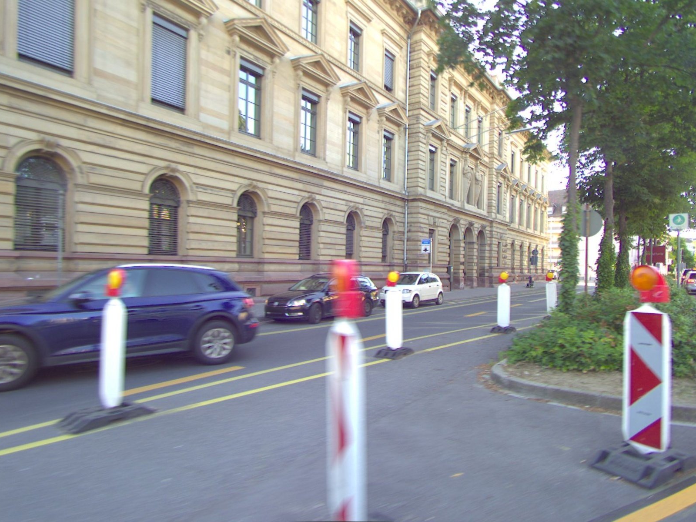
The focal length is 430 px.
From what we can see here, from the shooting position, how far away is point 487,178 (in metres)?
37.4

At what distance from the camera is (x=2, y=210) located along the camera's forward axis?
34.0 feet

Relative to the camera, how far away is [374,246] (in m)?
23.9

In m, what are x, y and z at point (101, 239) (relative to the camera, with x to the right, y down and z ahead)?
(-7.07, -0.61, 12.25)

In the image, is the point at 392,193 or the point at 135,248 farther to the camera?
the point at 392,193

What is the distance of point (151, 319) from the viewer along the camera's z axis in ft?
21.5

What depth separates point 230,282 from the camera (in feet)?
24.4

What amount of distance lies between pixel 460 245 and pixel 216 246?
70.5 ft

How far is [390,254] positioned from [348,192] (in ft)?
17.6

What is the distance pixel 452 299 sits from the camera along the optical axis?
19546mm

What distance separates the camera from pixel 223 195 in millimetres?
15637

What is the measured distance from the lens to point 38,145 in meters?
11.2

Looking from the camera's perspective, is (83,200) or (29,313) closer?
(29,313)

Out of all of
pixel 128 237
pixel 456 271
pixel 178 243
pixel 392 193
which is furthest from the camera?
pixel 456 271

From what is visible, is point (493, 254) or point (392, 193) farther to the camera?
point (493, 254)

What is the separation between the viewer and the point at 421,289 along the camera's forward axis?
1918cm

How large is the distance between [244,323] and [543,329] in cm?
492

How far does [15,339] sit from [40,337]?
0.92 ft

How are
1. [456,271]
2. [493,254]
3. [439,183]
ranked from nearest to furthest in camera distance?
1. [439,183]
2. [456,271]
3. [493,254]

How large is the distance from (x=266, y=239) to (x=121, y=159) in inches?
242

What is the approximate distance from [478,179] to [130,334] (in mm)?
31781

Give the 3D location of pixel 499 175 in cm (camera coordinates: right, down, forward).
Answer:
(1384, -753, 3929)

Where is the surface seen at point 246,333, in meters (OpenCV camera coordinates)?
(-1.80, 1.24, 7.59)
